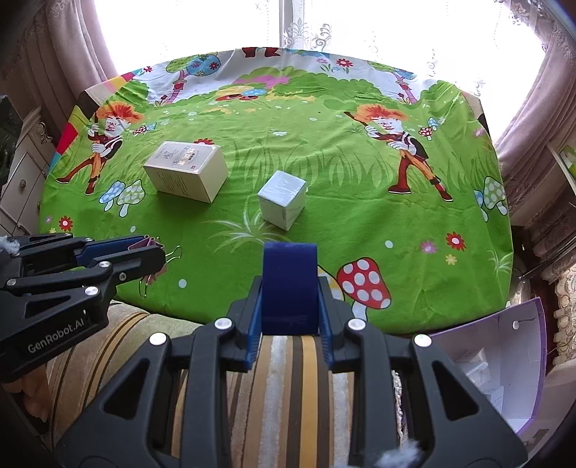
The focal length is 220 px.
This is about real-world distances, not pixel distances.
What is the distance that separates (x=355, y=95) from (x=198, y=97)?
1.195ft

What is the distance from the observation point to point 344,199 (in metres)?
0.265

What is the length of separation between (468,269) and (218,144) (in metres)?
0.402

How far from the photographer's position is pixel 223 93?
43.3 cm

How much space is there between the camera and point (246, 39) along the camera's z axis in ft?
1.648

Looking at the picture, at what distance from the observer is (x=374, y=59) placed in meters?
0.483

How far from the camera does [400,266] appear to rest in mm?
219

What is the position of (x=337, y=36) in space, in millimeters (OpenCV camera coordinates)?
(130, -526, 445)

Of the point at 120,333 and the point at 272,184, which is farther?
the point at 272,184

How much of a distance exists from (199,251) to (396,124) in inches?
16.15

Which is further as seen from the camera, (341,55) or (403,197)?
(341,55)

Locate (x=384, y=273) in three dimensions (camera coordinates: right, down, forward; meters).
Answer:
(0.098, 0.052, 0.216)

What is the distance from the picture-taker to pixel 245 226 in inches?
9.56

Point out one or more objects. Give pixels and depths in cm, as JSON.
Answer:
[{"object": "blue block", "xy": [289, 284], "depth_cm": 10.5}]

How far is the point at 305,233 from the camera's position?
0.786 ft

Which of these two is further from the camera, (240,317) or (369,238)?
(369,238)

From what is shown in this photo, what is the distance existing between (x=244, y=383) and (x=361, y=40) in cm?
74.5

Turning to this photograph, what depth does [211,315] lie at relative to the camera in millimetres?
191
